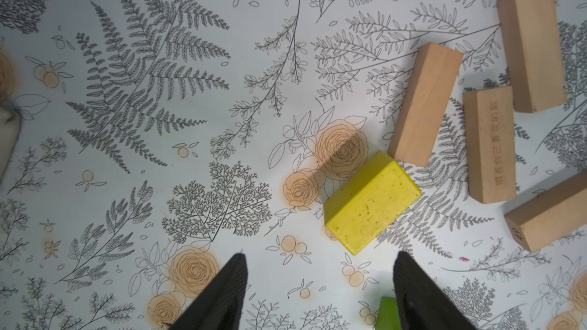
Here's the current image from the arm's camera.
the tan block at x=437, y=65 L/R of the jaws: Right
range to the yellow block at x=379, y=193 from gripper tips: 6cm
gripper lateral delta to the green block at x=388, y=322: 5cm to the right
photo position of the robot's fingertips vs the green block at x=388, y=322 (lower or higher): Higher
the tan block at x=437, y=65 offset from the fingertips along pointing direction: 9cm
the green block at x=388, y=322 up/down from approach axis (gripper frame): 11cm down
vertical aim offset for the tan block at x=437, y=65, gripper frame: 6cm up
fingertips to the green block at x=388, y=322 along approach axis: 3cm
